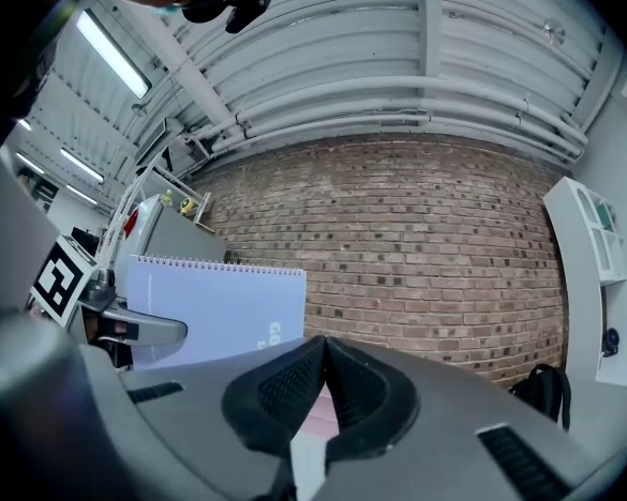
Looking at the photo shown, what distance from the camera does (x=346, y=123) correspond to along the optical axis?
110.7cm

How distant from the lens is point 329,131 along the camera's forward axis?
131.2 cm

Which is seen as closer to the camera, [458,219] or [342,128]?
[458,219]

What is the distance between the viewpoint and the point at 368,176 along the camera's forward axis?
0.986 metres

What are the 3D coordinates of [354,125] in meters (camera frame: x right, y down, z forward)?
(0.344, -1.110, 1.202)

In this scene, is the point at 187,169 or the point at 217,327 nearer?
the point at 217,327

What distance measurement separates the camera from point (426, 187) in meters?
0.827

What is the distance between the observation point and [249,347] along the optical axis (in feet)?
0.668

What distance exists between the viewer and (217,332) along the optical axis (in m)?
0.190

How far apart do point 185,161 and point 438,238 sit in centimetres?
275.6

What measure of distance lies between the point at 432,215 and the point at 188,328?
3.469ft

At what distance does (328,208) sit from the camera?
98.8 cm

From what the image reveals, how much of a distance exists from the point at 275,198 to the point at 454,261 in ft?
3.959

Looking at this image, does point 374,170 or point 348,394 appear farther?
point 374,170

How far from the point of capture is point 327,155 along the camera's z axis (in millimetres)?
1181

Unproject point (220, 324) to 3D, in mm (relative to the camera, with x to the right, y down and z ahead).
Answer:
(-128, 100, 193)

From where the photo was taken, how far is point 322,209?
3.281 ft

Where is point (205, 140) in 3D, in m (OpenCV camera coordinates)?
(-1.244, -1.249, 1.465)

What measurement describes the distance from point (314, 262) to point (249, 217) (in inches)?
26.30

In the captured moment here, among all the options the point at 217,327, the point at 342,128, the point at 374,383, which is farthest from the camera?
the point at 342,128

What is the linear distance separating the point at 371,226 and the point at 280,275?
0.745m

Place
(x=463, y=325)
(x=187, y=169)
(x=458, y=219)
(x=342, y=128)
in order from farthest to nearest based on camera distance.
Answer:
(x=187, y=169) > (x=342, y=128) > (x=458, y=219) > (x=463, y=325)

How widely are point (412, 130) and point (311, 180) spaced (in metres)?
0.974
